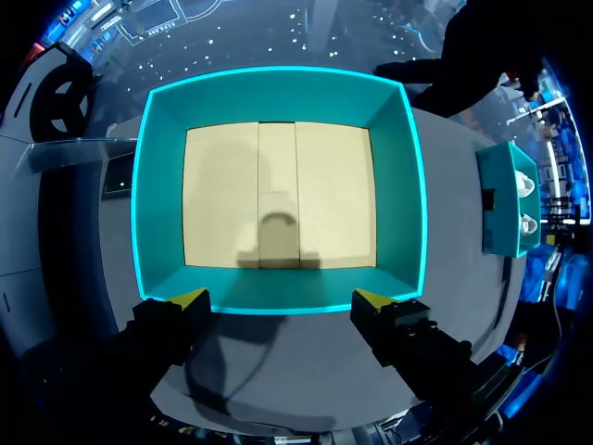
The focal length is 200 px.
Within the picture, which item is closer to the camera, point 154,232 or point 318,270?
point 154,232

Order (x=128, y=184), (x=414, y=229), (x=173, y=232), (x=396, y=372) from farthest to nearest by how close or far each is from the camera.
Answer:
(x=396, y=372), (x=128, y=184), (x=173, y=232), (x=414, y=229)

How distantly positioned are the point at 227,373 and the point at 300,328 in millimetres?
217

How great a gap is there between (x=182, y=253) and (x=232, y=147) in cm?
21.2

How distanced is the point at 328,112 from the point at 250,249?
0.269m

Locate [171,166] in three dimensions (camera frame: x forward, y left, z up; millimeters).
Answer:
(279, 199, 94)

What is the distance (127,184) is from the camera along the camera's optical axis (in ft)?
1.047

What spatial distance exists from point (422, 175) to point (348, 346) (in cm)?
35.5

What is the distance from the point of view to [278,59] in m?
1.007

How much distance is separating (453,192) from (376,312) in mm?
463

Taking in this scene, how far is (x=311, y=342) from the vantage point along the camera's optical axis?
1.117 ft

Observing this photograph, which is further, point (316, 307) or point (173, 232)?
point (173, 232)

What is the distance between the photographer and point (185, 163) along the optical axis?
32.1 centimetres

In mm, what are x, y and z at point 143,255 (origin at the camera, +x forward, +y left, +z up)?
(202, 192, -44)

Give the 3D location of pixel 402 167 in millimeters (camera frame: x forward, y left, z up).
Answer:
(240, -161, 78)

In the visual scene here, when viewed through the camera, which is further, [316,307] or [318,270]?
[318,270]

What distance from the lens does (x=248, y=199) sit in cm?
32.7

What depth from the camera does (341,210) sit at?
1.095 feet

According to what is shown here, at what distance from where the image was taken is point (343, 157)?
33.1 centimetres

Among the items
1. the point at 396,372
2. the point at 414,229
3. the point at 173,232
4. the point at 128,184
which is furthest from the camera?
the point at 396,372

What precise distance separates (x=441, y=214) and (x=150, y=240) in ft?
1.817

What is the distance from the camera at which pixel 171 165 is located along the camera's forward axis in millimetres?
279

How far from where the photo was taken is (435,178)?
1.134 ft
